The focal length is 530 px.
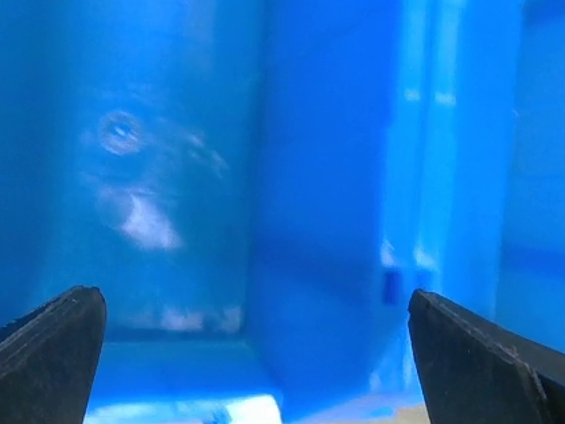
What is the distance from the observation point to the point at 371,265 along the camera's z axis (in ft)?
0.510

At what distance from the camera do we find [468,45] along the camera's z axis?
290mm

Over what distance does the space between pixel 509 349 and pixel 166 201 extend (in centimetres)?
17.0

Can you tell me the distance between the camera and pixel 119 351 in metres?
0.222

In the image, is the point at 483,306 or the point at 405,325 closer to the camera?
the point at 405,325

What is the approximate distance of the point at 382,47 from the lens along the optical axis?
15.8 cm

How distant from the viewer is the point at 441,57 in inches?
6.09

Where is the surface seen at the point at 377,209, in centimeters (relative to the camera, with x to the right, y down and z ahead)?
(2.7, -0.1, 15.3)

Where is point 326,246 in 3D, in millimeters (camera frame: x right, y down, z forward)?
(15, 12, 181)

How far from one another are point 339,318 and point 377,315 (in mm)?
18

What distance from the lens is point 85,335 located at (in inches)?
5.10

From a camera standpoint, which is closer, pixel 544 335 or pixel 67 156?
pixel 67 156

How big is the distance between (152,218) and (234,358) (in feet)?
0.235

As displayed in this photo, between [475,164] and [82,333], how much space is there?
236mm

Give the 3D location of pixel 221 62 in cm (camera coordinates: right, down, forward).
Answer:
(-2.8, -6.7, 24.1)

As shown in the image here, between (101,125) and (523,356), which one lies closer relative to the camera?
(523,356)

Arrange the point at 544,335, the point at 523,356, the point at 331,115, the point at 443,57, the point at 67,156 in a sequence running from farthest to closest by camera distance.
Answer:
1. the point at 544,335
2. the point at 67,156
3. the point at 331,115
4. the point at 443,57
5. the point at 523,356

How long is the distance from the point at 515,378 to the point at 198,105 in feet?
0.609

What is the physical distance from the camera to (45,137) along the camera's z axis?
0.709ft

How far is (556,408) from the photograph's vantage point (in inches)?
2.96

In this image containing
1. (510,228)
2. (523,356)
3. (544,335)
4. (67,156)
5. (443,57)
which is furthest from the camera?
(510,228)

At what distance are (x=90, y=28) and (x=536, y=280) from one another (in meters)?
0.250

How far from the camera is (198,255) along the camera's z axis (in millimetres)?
241
